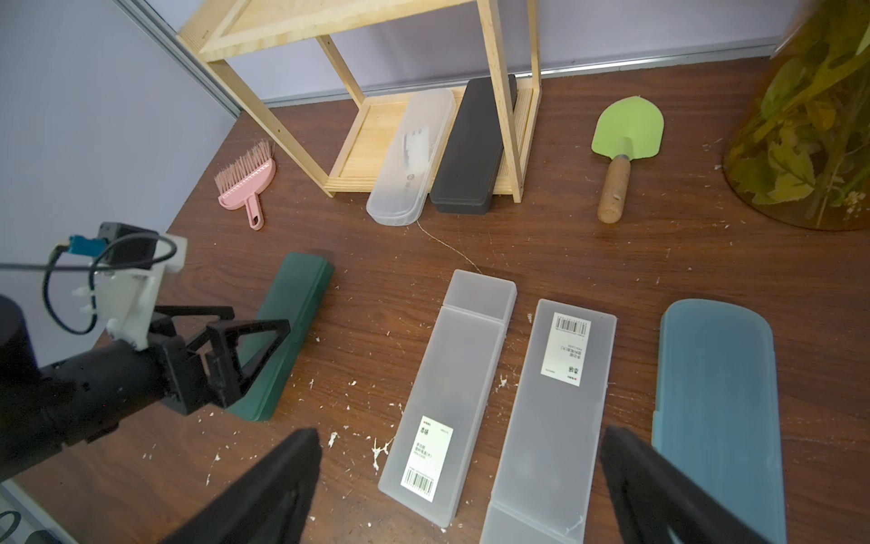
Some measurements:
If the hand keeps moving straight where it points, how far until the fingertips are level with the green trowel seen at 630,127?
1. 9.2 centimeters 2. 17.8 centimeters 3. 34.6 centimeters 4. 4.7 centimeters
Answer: 3. 34.6 centimeters
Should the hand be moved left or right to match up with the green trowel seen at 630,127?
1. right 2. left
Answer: 1. right
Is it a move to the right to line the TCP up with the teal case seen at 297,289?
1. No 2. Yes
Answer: 1. No
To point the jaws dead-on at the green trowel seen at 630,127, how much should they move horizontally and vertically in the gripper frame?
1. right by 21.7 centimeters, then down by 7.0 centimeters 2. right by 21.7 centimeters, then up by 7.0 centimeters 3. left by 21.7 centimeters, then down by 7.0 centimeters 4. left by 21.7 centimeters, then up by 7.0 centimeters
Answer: 2. right by 21.7 centimeters, then up by 7.0 centimeters
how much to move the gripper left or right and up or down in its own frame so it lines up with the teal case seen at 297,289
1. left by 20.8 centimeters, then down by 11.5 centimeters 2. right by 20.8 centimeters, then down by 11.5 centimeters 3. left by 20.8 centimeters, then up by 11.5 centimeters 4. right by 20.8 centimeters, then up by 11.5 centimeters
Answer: 1. left by 20.8 centimeters, then down by 11.5 centimeters
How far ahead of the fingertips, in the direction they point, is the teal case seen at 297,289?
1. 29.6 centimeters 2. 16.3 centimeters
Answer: 1. 29.6 centimeters
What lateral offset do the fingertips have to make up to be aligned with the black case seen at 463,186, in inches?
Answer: right by 0.6 inches
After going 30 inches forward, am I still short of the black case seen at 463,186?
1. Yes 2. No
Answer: 2. No
